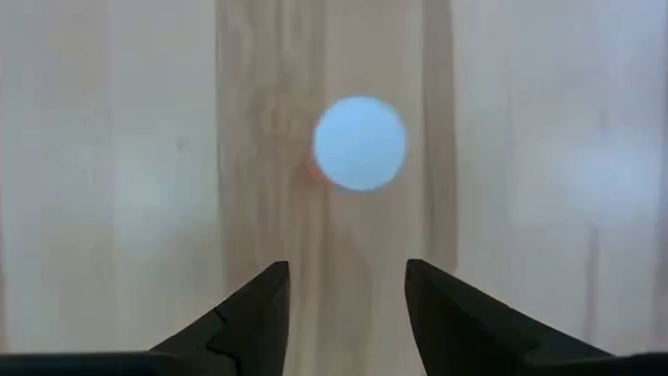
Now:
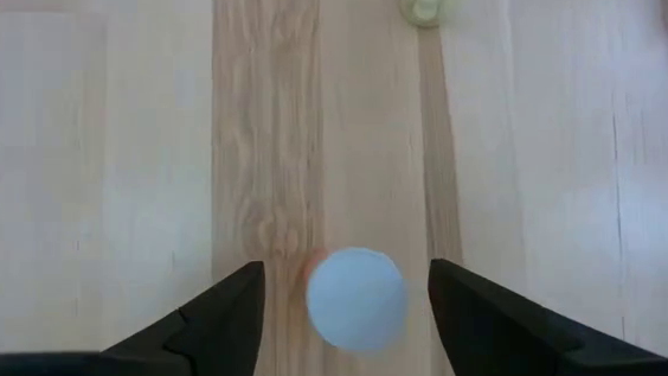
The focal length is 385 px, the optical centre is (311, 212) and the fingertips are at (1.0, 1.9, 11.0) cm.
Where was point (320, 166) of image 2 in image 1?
[322, 60]
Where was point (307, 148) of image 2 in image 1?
[310, 41]
